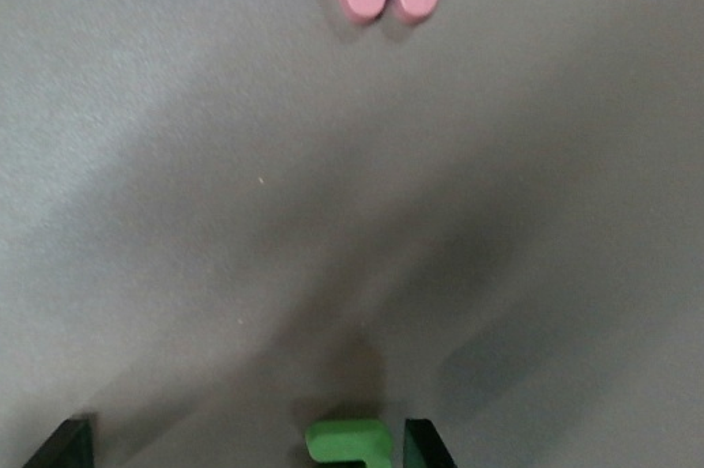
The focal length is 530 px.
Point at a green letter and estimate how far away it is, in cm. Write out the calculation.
Position in the image: (350, 465)
Endpoints: (315, 464), (392, 464)
Size in pixels = 392 - 315 = 77 px
Real size: about 2.3 cm
Depth = focal length * real size / size in pixels = 530 * 2.3 / 77 = 15.8 cm
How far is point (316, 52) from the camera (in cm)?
14.4
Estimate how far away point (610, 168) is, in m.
0.157
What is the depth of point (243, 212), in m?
0.146
